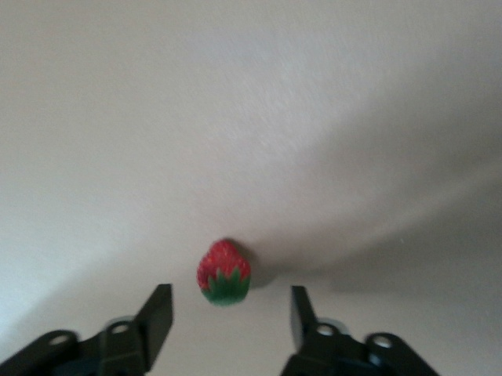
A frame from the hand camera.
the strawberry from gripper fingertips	21 mm
